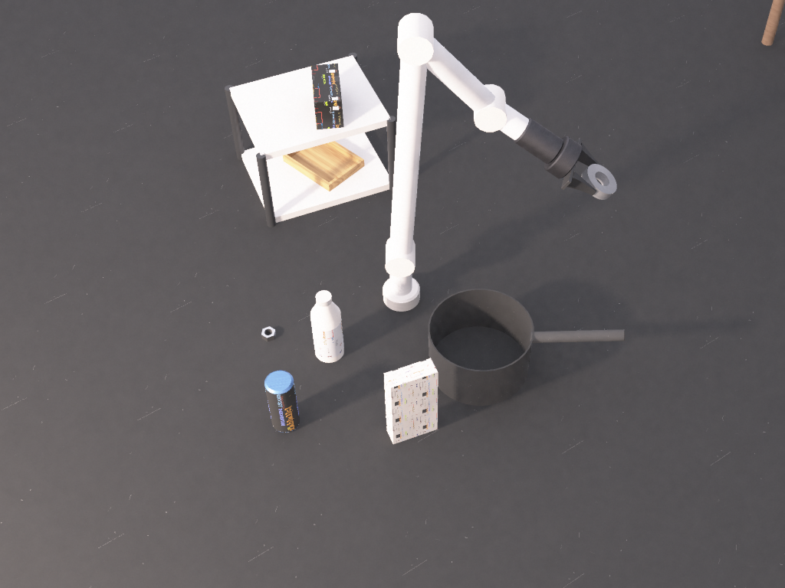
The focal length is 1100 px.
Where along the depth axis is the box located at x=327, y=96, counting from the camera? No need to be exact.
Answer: Maybe 2.3 meters.
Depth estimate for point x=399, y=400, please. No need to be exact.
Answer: 1.9 meters, roughly.
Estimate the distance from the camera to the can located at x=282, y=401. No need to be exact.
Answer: Around 2.0 meters.
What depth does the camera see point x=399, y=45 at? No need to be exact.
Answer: It's about 1.8 meters away.
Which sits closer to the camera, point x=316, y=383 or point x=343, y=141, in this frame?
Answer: It's point x=316, y=383.
